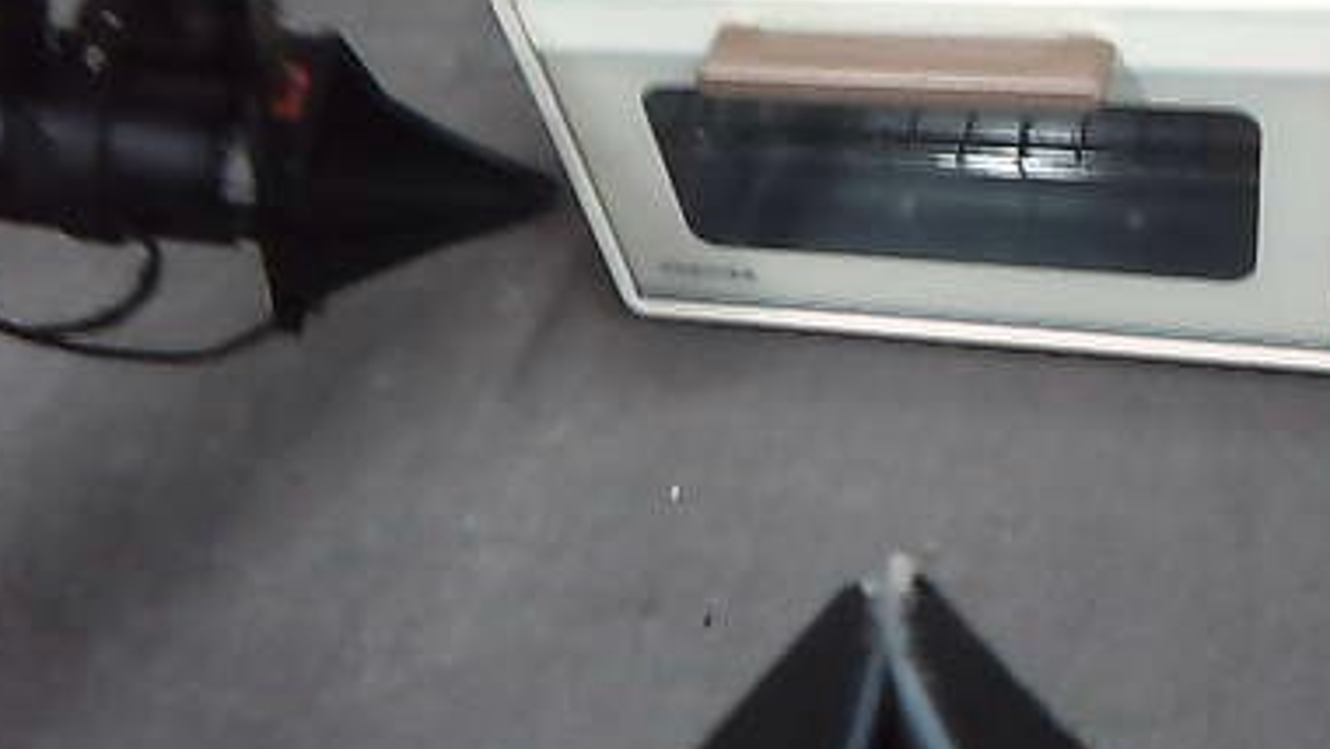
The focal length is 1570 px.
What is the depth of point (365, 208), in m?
0.52
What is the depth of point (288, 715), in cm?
59.1
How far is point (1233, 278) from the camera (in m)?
0.58
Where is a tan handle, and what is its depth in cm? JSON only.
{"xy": [890, 71], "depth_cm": 49.9}
